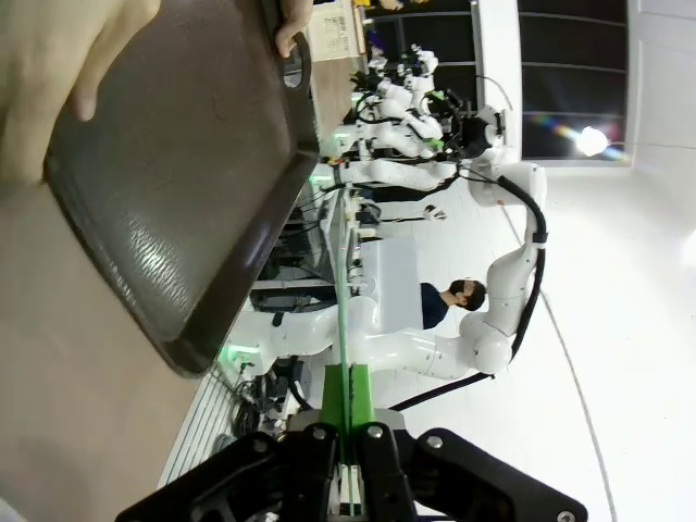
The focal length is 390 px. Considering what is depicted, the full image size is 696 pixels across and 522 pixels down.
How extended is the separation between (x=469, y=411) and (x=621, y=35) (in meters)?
5.758

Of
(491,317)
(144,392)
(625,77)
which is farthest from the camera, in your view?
(625,77)

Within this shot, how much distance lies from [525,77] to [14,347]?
612.2 centimetres

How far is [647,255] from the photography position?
361.5 cm

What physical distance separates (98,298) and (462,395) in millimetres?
3043

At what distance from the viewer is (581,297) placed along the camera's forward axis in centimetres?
345.6

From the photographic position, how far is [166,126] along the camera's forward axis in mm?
258

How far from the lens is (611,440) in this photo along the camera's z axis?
2285 millimetres

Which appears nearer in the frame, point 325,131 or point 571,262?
point 325,131

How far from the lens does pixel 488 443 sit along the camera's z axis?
2602mm

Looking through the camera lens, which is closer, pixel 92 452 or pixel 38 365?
pixel 38 365

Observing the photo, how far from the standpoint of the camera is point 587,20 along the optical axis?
414.5 cm

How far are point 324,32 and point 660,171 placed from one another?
5478 millimetres

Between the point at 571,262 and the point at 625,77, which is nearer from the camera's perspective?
the point at 571,262

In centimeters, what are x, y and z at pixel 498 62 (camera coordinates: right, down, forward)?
(214.4, -290.5, 479.4)

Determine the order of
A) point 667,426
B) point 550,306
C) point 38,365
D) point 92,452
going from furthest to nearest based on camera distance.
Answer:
point 550,306
point 667,426
point 92,452
point 38,365

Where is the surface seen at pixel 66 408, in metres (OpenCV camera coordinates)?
(-0.302, 0.152, 0.325)

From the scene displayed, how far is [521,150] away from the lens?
5.479 metres

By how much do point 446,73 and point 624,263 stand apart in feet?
11.704

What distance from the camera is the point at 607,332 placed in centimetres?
306.0

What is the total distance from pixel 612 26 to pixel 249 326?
6436mm

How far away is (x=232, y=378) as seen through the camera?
966mm

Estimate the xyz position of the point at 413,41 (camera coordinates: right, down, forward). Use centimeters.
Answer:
(94.1, -321.9, 494.9)
